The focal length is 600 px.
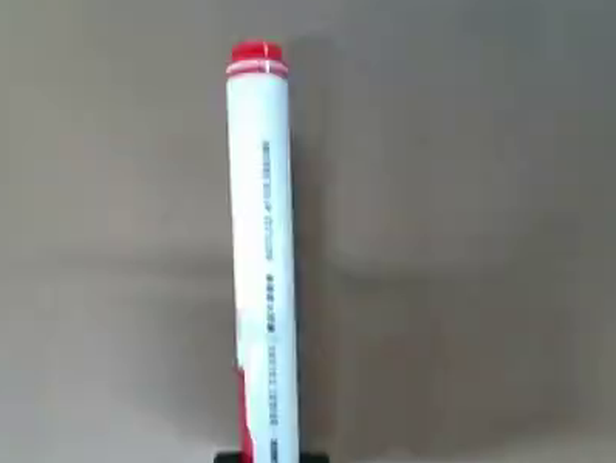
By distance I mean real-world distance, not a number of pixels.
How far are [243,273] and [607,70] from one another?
113mm

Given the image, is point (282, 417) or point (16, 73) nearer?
point (282, 417)

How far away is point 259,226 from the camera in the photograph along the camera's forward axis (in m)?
0.146

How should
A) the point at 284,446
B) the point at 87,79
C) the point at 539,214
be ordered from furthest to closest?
the point at 87,79 → the point at 539,214 → the point at 284,446

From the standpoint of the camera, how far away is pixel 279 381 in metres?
0.143

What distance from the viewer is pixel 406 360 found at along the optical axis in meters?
0.165

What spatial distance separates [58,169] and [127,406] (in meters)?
0.076

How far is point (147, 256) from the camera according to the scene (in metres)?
0.179

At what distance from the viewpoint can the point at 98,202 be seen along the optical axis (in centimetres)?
18.3

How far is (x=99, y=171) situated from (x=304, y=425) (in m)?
0.098

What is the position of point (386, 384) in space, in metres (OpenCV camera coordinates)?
(0.022, 0.043, 0.165)

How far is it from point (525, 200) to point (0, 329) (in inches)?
6.32

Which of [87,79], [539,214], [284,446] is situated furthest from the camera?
[87,79]

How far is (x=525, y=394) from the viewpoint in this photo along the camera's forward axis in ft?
0.523

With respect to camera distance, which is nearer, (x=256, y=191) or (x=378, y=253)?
(x=256, y=191)

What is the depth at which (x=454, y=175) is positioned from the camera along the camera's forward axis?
0.556ft

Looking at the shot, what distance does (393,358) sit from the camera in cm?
16.6

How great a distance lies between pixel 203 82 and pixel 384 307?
0.280 feet

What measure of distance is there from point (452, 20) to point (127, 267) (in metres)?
0.118

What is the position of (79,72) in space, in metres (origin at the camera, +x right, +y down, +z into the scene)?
(-0.070, -0.049, 0.189)

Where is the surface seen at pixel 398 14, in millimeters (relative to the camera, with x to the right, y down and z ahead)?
(26, -62, 177)

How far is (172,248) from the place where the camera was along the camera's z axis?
0.178 m
